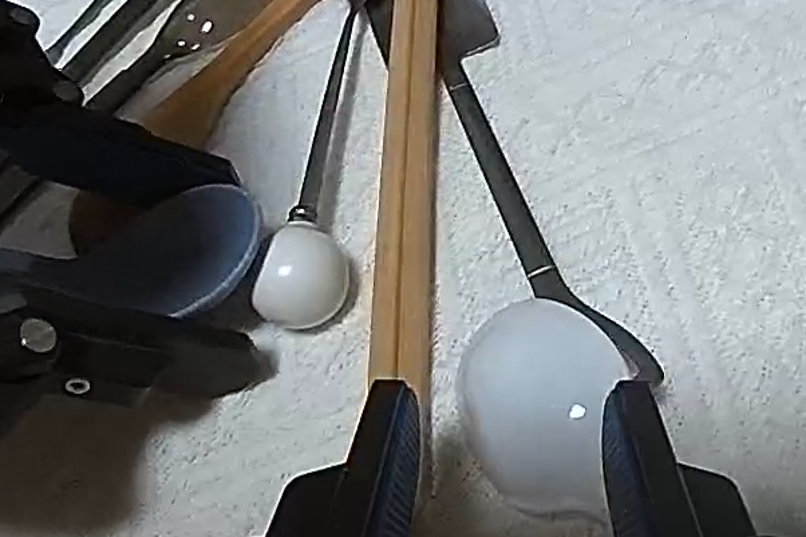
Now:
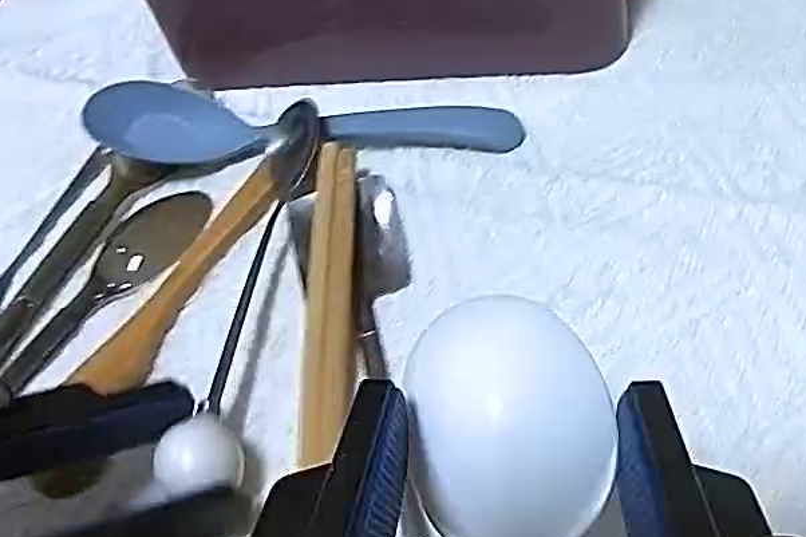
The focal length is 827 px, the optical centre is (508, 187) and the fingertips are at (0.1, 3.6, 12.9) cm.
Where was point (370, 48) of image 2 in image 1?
out of view
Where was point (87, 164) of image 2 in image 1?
out of view
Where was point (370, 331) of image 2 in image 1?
[459, 84]
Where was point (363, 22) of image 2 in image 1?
out of view
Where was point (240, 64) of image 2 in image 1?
out of view
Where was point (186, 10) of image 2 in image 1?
out of view
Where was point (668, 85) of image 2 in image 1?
out of view
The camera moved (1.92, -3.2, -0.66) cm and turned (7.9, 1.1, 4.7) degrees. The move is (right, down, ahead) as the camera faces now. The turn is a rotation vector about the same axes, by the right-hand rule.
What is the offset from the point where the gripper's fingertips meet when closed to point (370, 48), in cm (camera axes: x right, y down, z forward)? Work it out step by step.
Same point in image 1: out of view, so can't triangulate
Depth ~ 28.0 cm
Right of the camera ~ -4.8 cm
Down from the camera ~ -4.8 cm
From the fingertips = (right, down, depth) - fingertips = (-4.8, -4.8, 28.0) - (0.1, 3.6, 12.9) = (-4.9, -8.4, 15.1) cm
Between the fingers? no
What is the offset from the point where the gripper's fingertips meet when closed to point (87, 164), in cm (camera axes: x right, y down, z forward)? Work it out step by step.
Same point in image 1: out of view, so can't triangulate
Depth ~ 29.2 cm
Right of the camera ~ -16.4 cm
Down from the camera ~ -0.9 cm
From the fingertips = (right, down, depth) - fingertips = (-16.4, -0.9, 29.2) - (0.1, 3.6, 12.9) = (-16.5, -4.5, 16.3) cm
Between the fingers? no
